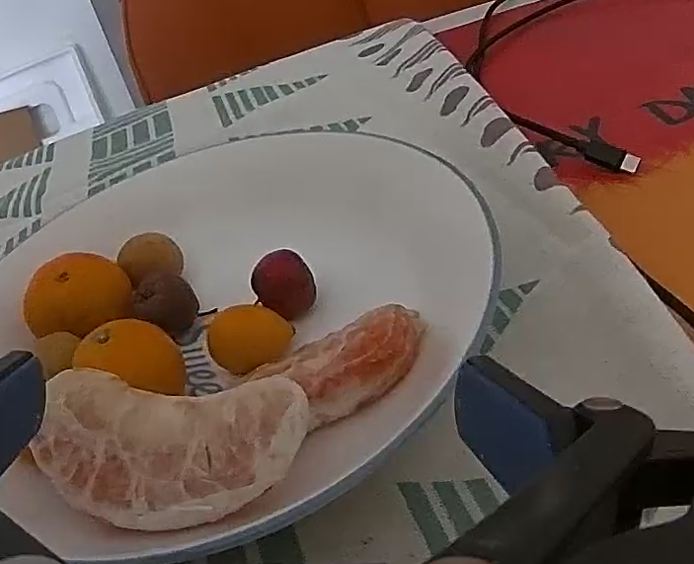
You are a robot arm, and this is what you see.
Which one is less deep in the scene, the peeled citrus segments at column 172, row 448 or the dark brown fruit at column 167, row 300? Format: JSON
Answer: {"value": "peeled citrus segments"}
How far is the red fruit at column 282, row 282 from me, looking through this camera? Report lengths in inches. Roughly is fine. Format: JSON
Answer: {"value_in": 10}
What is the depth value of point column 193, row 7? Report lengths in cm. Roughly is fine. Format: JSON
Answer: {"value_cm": 65}
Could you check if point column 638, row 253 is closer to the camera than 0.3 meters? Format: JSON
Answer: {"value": true}
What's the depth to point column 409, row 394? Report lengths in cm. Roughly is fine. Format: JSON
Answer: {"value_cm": 20}
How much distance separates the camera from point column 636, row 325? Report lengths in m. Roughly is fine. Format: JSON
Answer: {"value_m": 0.21}
